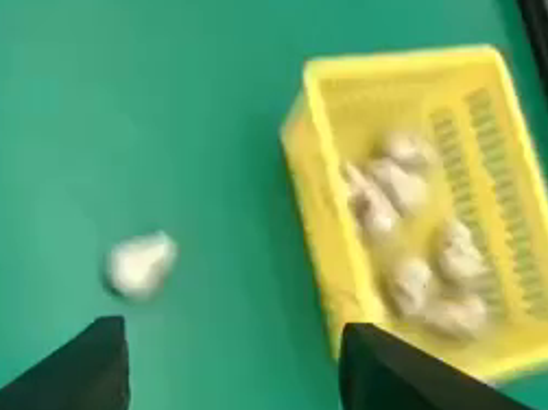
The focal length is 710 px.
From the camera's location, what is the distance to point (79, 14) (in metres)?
0.344

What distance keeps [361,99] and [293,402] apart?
15.2cm

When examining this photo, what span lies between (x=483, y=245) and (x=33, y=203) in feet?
0.748

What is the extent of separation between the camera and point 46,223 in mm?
309

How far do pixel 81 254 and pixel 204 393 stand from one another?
84mm

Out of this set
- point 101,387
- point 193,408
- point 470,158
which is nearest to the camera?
point 101,387

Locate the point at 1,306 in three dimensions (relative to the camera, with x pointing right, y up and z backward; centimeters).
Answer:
(-11.7, -4.3, -28.9)

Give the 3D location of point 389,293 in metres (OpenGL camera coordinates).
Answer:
(0.056, -0.044, -0.363)

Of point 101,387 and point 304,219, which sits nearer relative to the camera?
point 101,387

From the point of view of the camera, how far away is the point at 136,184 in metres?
0.332

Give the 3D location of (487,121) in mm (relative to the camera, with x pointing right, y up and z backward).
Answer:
(107, 42, -381)

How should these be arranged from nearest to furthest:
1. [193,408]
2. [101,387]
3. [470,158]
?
[101,387] → [193,408] → [470,158]

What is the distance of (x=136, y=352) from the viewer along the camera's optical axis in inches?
12.17

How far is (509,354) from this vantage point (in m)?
0.336

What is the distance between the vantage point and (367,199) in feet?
1.197

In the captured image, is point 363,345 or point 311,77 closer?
point 363,345

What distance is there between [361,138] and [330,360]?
0.118 meters

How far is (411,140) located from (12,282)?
21.9cm

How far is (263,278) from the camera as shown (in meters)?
0.346

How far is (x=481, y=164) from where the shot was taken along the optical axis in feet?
1.265

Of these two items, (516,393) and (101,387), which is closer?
(101,387)

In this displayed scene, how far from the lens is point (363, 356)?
0.095 meters
